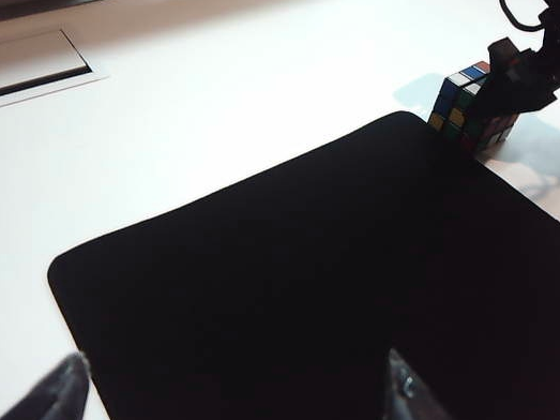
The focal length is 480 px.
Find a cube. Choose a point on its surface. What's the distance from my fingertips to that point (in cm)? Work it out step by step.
Where the fingertips would meet: pixel (233, 373), depth ≈ 9.5 cm
Cube: pixel (475, 134), depth ≈ 44.8 cm
Forward = object depth - fingertip depth = 44.8 - 9.5 = 35.3 cm
Right of the fingertips ≈ 18.8 cm
Down from the fingertips ≈ -7.8 cm
Distance = √(forward² + right² + down²) = √(35.3² + 18.8² + (-7.8)²) = 40.7 cm
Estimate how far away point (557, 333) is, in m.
0.338
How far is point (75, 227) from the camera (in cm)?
36.4
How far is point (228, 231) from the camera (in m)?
0.371
